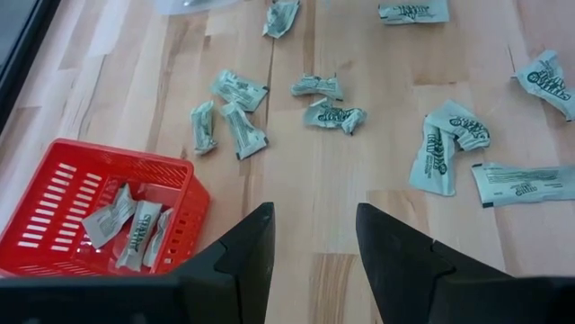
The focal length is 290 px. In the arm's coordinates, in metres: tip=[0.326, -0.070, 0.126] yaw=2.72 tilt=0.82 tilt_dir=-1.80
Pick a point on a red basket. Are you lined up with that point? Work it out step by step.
Red basket: at (54, 188)
Going straight down, the gripper lands at: (336, 260)
Offset right in the image ≈ -0.241 m
Offset up in the image ≈ 0.062 m
Image right, in the arm's axes = (cos(yaw), sin(yaw)) = (cos(2.72), sin(2.72)) = (-0.912, 0.409)
Image up, in the arm's axes = (-sin(yaw), cos(yaw)) = (-0.409, -0.912)
Move = offset right × image right + offset up × image up = -0.241 × (-0.912, 0.409) + 0.062 × (-0.409, -0.912) = (0.194, -0.155) m
Goal = tip + move = (0.326, -0.070) + (0.194, -0.155) = (0.520, -0.225) m
Length of the move = √(0.194² + (-0.155)²) = 0.248 m
Lined up (within 0.02 m)? 0.248 ≥ 0.02, so no
